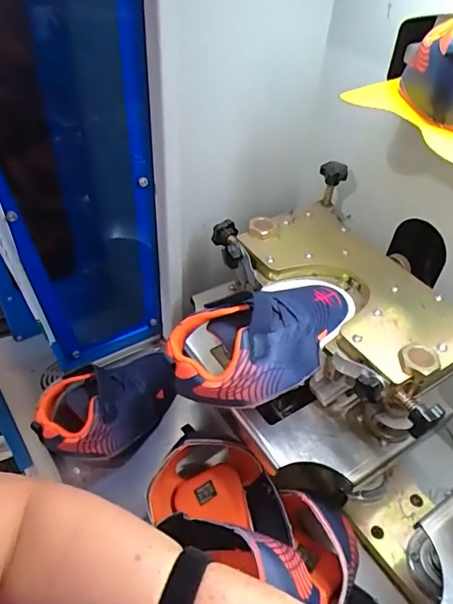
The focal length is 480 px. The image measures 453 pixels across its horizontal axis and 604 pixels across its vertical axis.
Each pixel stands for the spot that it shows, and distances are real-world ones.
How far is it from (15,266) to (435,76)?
0.465 meters

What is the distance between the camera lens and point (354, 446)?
0.503 metres

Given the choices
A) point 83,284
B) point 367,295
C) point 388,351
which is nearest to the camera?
point 388,351

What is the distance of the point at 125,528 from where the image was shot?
1.056ft

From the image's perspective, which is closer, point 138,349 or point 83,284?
point 138,349

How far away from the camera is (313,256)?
564 mm

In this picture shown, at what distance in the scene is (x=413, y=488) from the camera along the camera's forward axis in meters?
0.593

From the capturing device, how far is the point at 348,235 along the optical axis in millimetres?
606

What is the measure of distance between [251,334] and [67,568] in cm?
23.7

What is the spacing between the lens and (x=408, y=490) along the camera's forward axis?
59.7 cm

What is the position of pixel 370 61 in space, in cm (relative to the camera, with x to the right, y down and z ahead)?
(19.2, -32.1, 63.5)

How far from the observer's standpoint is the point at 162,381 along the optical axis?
681 mm

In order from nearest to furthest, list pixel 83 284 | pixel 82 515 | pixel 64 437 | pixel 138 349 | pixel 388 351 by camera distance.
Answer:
pixel 82 515 → pixel 388 351 → pixel 64 437 → pixel 138 349 → pixel 83 284

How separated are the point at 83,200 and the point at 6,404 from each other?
468 mm

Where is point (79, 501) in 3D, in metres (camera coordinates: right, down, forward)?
(-0.102, 0.138, 0.329)

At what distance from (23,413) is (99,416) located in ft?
1.531

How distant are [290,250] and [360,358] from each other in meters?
0.175

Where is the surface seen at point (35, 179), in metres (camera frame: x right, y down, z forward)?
(-0.338, -0.216, 0.843)

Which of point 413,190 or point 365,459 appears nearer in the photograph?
point 365,459

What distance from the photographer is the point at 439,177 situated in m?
0.529

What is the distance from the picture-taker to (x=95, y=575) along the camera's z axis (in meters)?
0.297

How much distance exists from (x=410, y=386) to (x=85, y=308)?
661mm

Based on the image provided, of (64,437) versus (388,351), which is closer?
(388,351)
